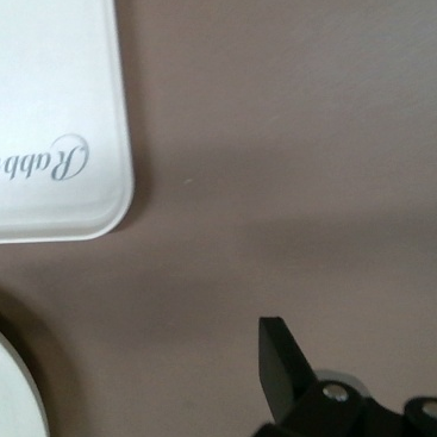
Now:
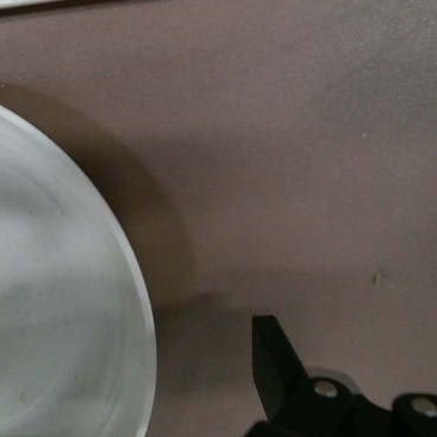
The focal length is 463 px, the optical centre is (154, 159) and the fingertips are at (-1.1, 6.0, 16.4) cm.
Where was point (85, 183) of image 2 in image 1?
[13, 359]
